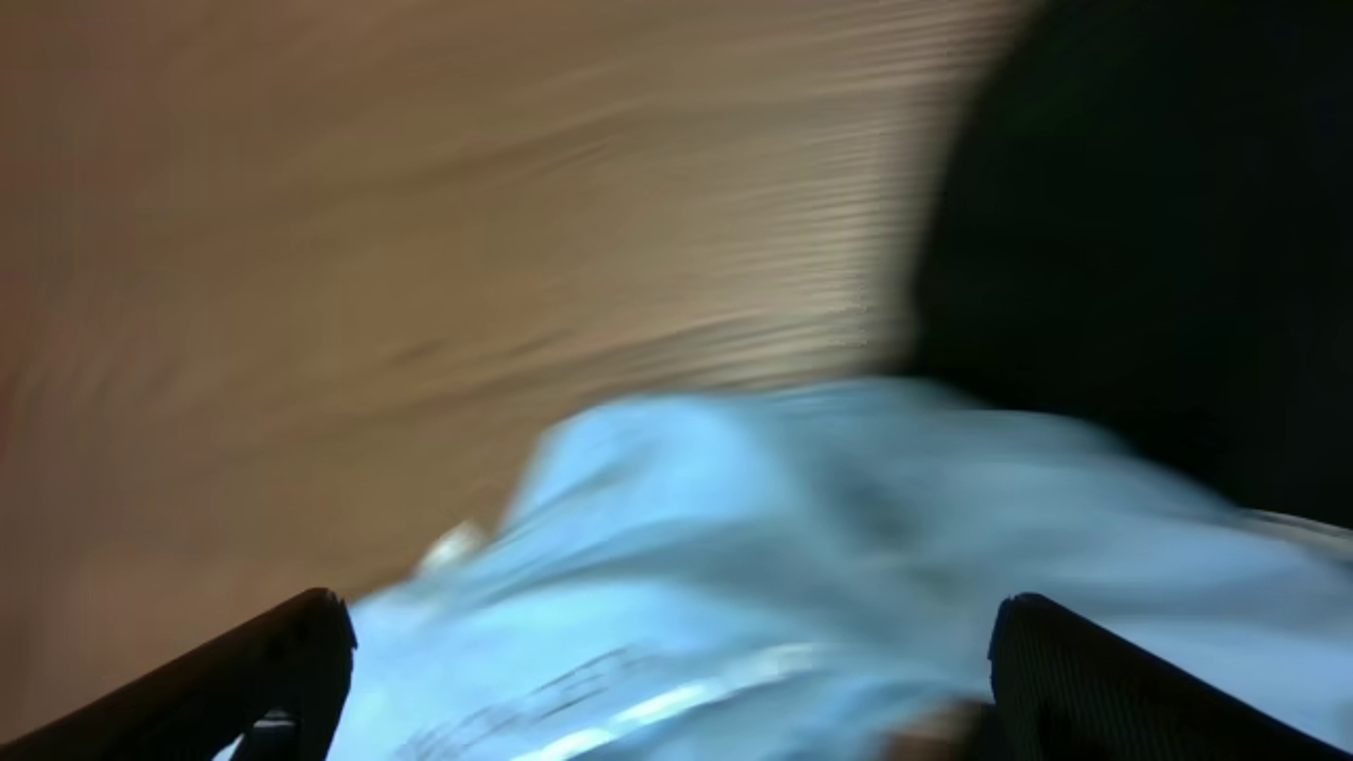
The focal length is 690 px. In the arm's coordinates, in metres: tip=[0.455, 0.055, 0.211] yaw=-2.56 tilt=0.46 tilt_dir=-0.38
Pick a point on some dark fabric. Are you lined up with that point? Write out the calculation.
Dark fabric: pixel (1134, 277)
Going straight down, the gripper lands at: (803, 431)
Error right in the picture ≈ 0.125 m
Error up in the picture ≈ 0.065 m
Picture right, in the arm's axes = (cos(yaw), sin(yaw)) = (cos(-2.56), sin(-2.56)) = (-0.836, -0.549)
Picture up, in the arm's axes = (-sin(yaw), cos(yaw)) = (0.549, -0.836)
Move = error right × picture right + error up × picture up = 0.125 × (-0.836, -0.549) + 0.065 × (0.549, -0.836) = (-0.069, -0.123) m
New position = tip + move = (0.455, 0.055) + (-0.069, -0.123) = (0.386, -0.068) m
Distance to move = √((-0.069)² + (-0.123)²) = 0.141 m
Lined up (within 0.02 m)? 0.141 ≥ 0.02, so no
